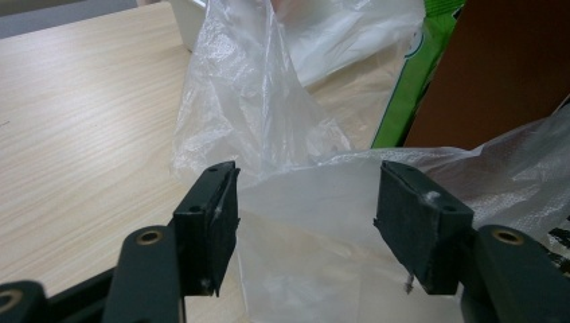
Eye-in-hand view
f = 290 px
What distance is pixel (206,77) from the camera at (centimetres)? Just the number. 15.4
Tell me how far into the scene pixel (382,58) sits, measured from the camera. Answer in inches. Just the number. 12.4
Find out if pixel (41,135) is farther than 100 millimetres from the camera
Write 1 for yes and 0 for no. 1
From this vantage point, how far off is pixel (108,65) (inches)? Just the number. 13.8
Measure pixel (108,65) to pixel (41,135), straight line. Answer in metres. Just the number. 0.127
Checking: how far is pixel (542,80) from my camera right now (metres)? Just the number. 0.111
